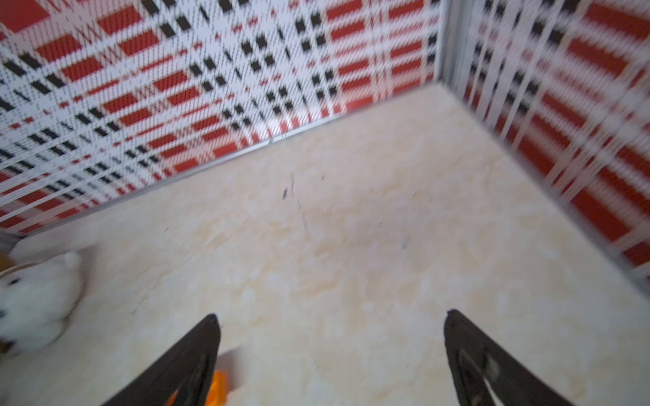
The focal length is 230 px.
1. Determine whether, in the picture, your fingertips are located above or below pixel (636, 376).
above
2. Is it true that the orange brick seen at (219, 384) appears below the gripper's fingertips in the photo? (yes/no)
yes
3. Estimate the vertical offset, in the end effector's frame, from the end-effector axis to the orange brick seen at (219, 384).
down: 228mm
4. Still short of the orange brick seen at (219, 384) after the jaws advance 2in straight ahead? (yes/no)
yes
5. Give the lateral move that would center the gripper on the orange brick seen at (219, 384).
left: 134mm
